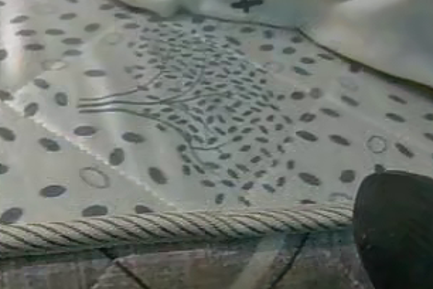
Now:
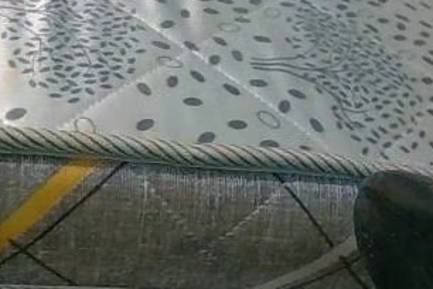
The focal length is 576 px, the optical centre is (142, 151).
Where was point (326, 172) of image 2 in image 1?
[165, 238]
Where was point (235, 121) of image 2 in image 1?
[50, 186]
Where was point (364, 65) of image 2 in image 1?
[220, 88]
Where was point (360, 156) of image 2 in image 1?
[209, 209]
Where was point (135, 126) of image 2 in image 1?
out of view
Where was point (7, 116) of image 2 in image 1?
out of view
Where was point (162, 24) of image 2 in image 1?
out of view
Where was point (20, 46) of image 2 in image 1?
out of view
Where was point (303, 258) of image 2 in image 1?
out of view
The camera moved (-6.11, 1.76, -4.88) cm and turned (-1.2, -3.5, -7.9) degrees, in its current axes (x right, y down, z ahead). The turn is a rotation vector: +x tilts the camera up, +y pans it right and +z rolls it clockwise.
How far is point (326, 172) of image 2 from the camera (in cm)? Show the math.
In image 1: (165, 238)
Lens distortion: small
Corrected for the turn = (165, 238) rotated by (1.2, 3.5, 7.9) degrees = (189, 231)
Shift in x = 189 − 326 = -137 px
Pixels from centre = 189 − 142 = 47 px
Depth = (focal length × move right − pixels from centre × move ahead) / shift = (576 × (-6.11) − 47 × (-4.88)) / (-137) = (-3519.36 − (-229.36)) / (-137) = -3290 / (-137) = 24.0 cm
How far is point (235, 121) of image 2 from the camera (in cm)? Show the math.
In image 1: (50, 186)
Lens distortion: small
Corrected for the turn = (50, 186) rotated by (1.2, 3.5, 7.9) degrees = (83, 163)
Shift in x = 83 − 235 = -152 px
Pixels from centre = 83 − 142 = -59 px
Depth = (focal length × move right − pixels from centre × move ahead) / shift = (576 × (-6.11) − (-59) × (-4.88)) / (-152) = (-3519.36 − 287.92) / (-152) = -3807.28 / (-152) = 25.0 cm
